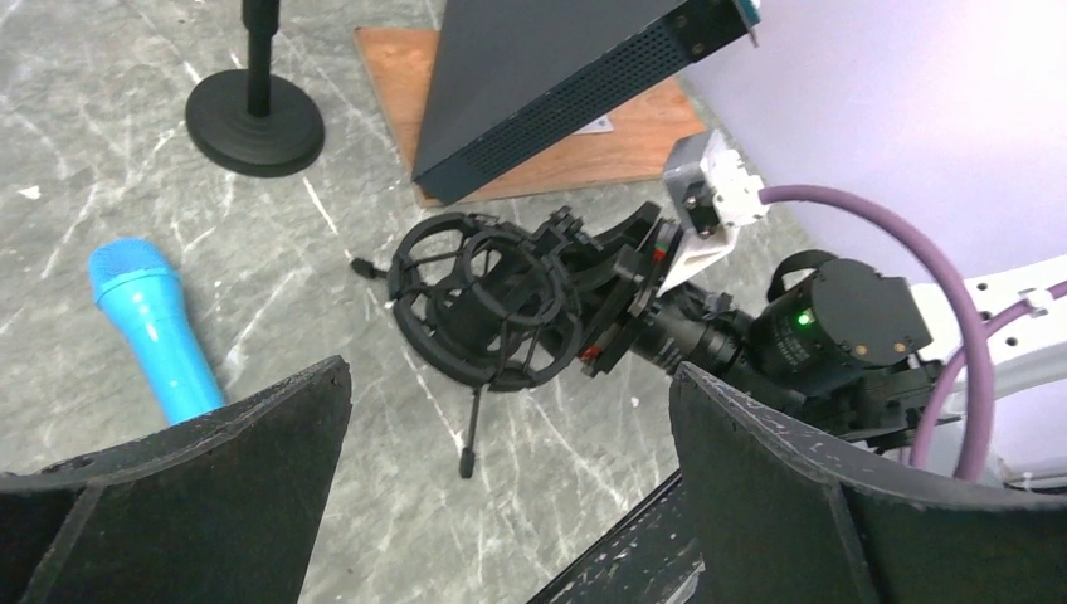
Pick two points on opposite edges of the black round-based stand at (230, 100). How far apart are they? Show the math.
Real size ≈ 9.1 cm
Opposite edges: (185, 117), (286, 80)
Apparent size = √((286 - 185)² + (117 - 80)²) = 108 px
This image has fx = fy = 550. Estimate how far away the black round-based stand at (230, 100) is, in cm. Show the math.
Distance = focal length · real size / apparent size = 550 · 9.1 / 108 = 46.3 cm
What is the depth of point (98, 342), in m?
0.358
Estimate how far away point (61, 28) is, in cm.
44.1
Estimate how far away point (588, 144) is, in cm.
63.3
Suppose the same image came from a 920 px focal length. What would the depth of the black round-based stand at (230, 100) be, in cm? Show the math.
Distance = focal length · real size / apparent size = 920 · 9.1 / 108 = 77.5 cm
